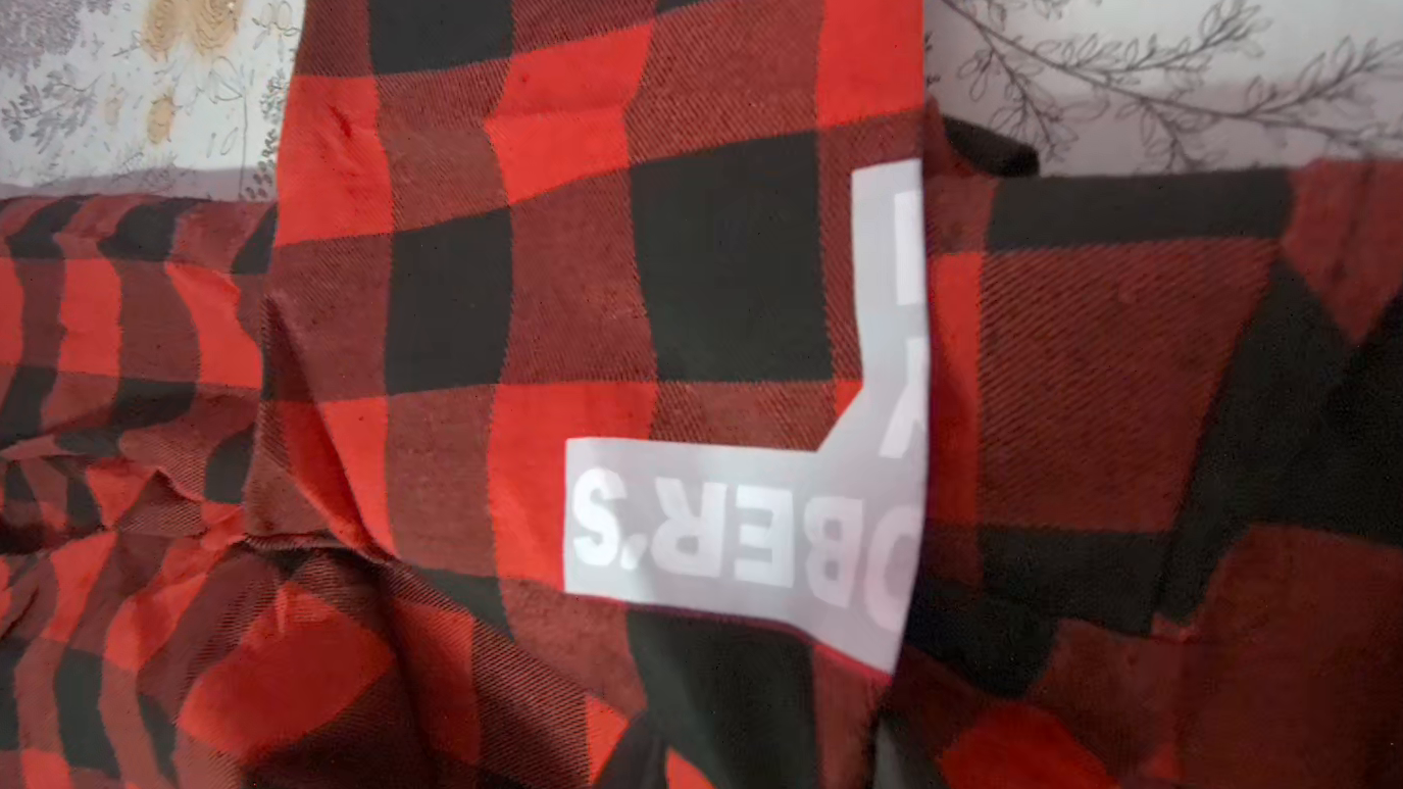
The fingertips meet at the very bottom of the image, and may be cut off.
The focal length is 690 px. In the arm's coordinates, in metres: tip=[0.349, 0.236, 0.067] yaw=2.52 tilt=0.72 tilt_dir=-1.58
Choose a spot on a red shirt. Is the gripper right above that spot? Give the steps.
Red shirt: at (542, 189)
Where the gripper would land: (878, 648)
Gap right in the picture ≈ -0.055 m
Gap up in the picture ≈ 0.087 m
Picture right, in the arm's axes = (cos(yaw), sin(yaw)) = (cos(2.52), sin(2.52)) = (-0.813, 0.582)
Picture up, in the arm's axes = (-sin(yaw), cos(yaw)) = (-0.582, -0.813)
Move = gap right · picture right + gap up · picture up = -0.055 · (-0.813, 0.582) + 0.087 · (-0.582, -0.813) = (-0.006, -0.103) m
Target = tip + move = (0.349, 0.236) + (-0.006, -0.103) = (0.343, 0.133) m
Distance to move = √((-0.006)² + (-0.103)²) = 0.103 m
Lined up (within 0.02 m)? 0.103 ≥ 0.02, so no
